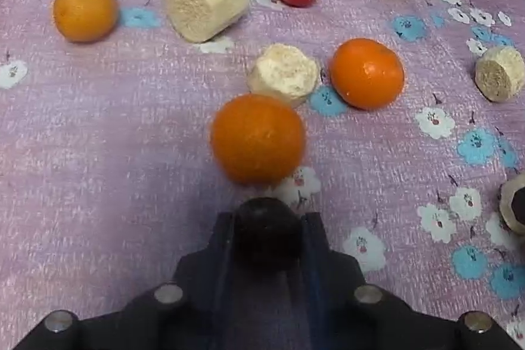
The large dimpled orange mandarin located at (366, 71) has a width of 0.03 metres.
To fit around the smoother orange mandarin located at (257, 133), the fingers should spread 0.03 metres.
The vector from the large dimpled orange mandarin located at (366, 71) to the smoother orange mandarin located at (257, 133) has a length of 0.06 metres.
